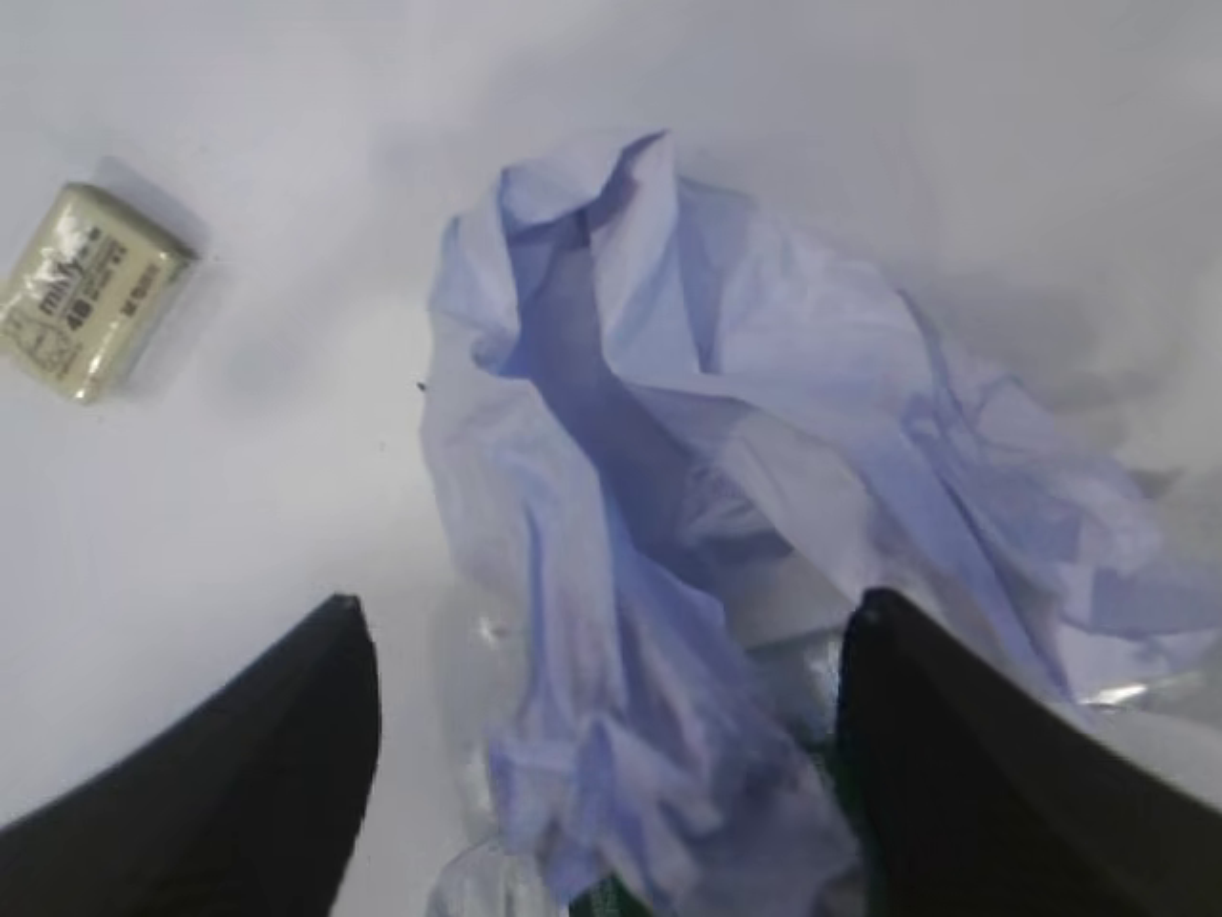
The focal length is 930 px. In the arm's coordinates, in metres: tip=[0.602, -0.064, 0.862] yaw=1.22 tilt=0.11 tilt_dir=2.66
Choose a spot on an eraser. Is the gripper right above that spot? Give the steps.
Eraser: pixel (90, 281)
Where the gripper would land: (604, 617)
Offset right in the image ≈ -0.088 m
Offset up in the image ≈ 0.033 m
Image right, in the arm's axes = (cos(yaw), sin(yaw)) = (cos(1.22), sin(1.22)) = (0.344, 0.939)
Image up, in the arm's axes = (-sin(yaw), cos(yaw)) = (-0.939, 0.344)
Move = offset right * image right + offset up * image up = -0.088 * (0.344, 0.939) + 0.033 * (-0.939, 0.344) = (-0.061, -0.071) m
Target = tip + move = (0.602, -0.064) + (-0.061, -0.071) = (0.541, -0.135) m
Distance to move = sqrt((-0.061)^2 + (-0.071)^2) = 0.094 m
Lined up (within 0.02 m)? 0.094 >= 0.02, so no
